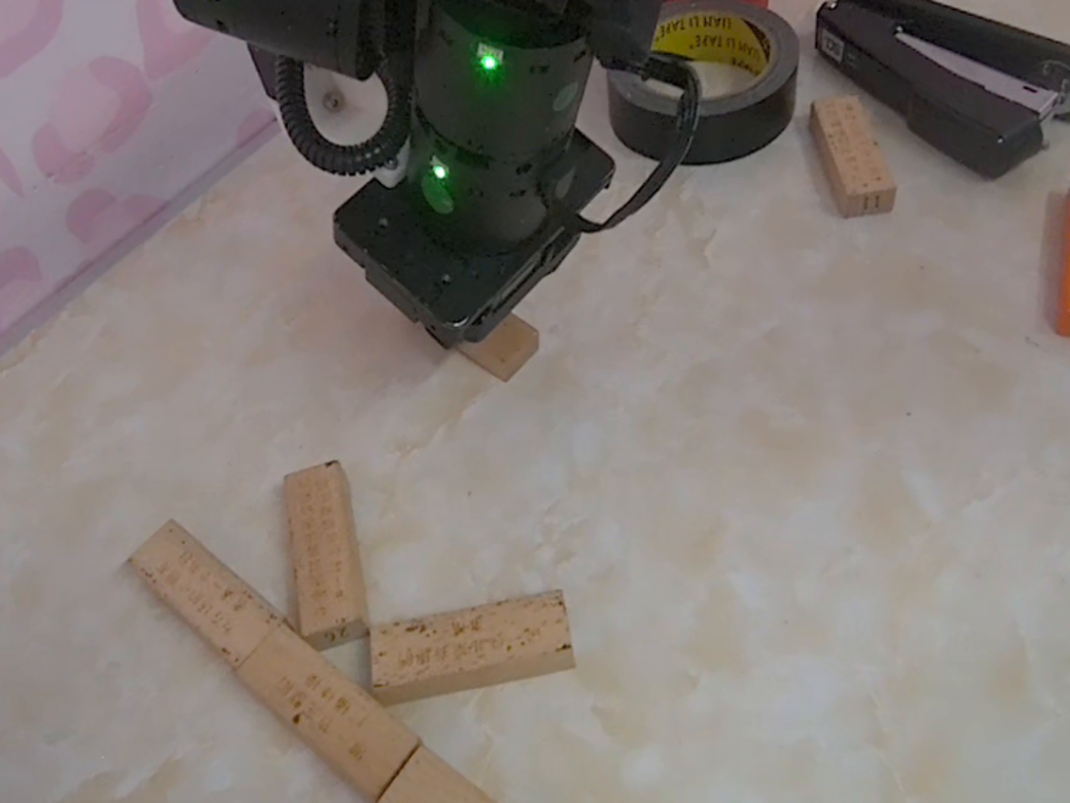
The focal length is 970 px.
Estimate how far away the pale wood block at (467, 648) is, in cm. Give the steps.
Real span ≈ 7.4 cm
Edge pixels: (372, 667), (569, 629)
Apparent span = sqrt((569 - 372)^2 + (667 - 629)^2) = 201 px
Depth = focal length * real span / apparent span = 970 * 7.4 / 201 = 35.7 cm
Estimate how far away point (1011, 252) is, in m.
0.459
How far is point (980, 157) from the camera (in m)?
0.469
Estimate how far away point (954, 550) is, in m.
0.373
